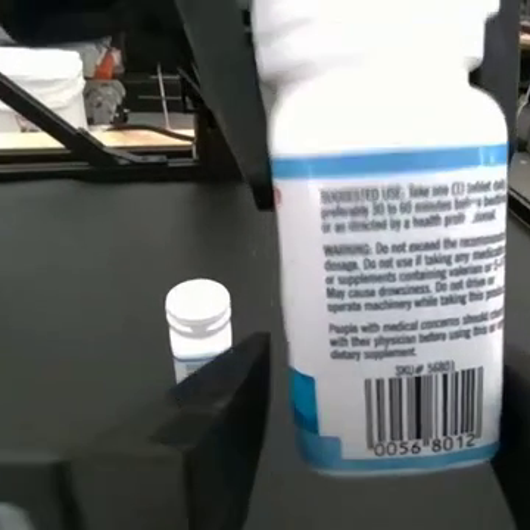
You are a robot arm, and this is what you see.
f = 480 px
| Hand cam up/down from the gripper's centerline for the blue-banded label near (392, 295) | up |
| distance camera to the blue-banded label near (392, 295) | 8 cm |
